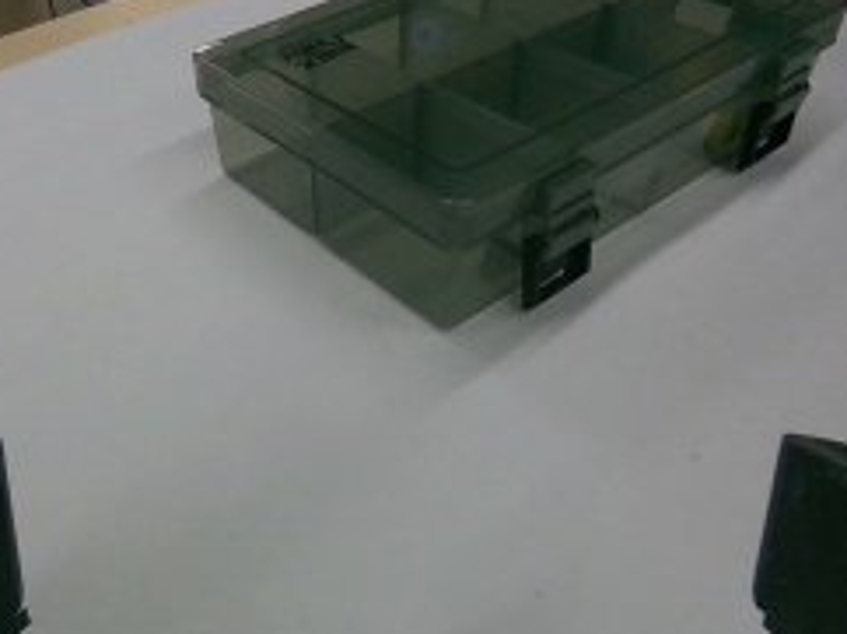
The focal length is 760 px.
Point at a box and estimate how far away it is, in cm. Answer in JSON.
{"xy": [456, 120], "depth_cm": 24.3}
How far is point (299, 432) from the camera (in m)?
0.211
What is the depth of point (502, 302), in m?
0.244
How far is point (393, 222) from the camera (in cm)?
22.6
